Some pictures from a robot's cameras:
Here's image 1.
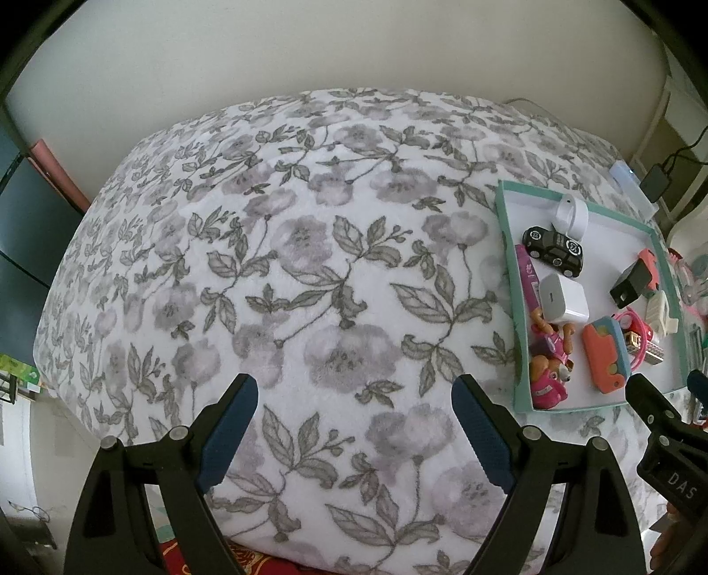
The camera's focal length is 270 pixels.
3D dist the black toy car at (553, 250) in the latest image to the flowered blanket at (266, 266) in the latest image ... 28.7 cm
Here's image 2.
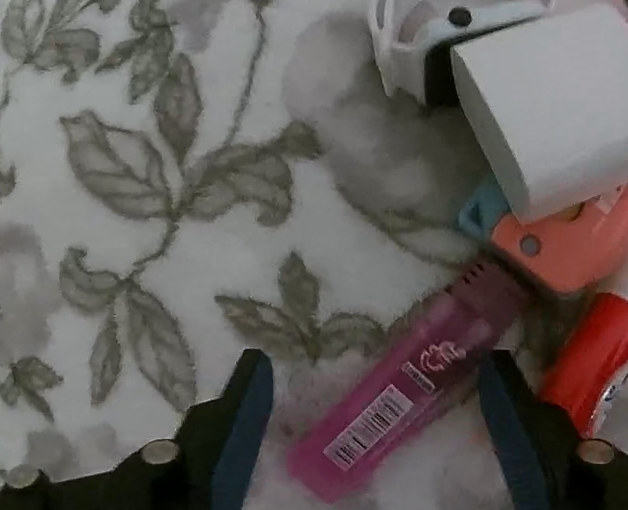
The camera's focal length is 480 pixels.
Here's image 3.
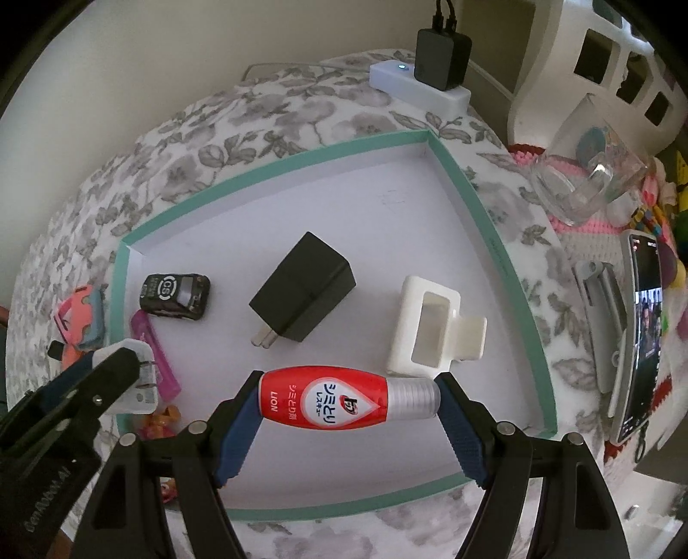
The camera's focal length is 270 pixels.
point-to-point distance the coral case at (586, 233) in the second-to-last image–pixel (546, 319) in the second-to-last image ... 3.0 cm
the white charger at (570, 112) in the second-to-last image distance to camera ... 8.3 cm
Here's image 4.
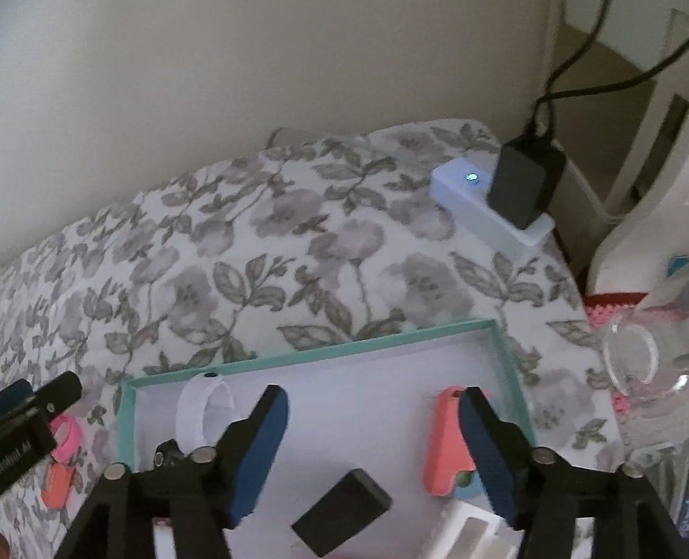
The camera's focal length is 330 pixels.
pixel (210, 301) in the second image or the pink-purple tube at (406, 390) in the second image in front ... the pink-purple tube at (406, 390) in the second image
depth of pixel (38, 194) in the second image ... 15.2 cm
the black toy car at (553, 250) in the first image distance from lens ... 20.7 cm
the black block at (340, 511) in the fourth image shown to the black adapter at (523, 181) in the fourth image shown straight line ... 23.9 cm
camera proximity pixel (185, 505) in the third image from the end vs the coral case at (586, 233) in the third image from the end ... pixel (185, 505) in the third image from the end
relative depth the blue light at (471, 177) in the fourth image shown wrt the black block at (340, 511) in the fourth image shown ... 12.8 cm
